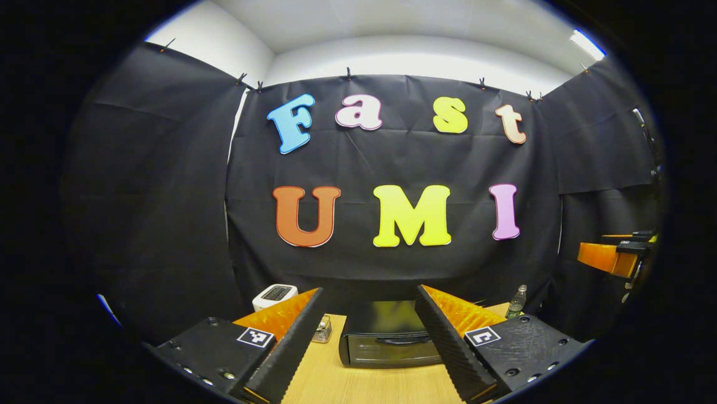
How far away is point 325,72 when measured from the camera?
0.907 metres

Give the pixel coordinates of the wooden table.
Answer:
(350, 393)

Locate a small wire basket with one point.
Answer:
(321,331)

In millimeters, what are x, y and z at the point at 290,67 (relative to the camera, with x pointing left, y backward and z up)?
(457, -943, 977)

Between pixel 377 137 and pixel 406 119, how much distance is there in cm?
16.6

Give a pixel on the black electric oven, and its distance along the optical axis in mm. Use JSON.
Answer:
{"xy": [384, 344], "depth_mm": 319}

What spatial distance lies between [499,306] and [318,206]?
92.6cm

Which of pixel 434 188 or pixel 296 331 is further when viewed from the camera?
pixel 434 188

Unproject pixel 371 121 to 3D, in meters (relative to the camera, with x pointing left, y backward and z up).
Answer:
(-0.054, -0.799, 0.395)

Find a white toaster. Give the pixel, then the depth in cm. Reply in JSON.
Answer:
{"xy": [273, 295], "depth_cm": 55.8}

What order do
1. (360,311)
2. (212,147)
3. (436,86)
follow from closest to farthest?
1. (360,311)
2. (212,147)
3. (436,86)

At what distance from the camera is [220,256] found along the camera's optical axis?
2.268 feet

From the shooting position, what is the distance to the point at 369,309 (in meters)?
0.473

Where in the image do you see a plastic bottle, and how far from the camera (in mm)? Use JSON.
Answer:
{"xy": [517, 299], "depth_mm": 400}

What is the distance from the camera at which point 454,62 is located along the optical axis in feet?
2.690

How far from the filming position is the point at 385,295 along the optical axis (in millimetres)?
713

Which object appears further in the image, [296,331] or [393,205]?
[393,205]

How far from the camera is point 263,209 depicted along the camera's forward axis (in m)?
0.796

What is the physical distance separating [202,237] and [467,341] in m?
0.903

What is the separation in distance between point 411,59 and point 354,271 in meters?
1.321

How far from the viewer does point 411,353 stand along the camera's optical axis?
0.310 m

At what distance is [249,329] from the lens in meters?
0.065
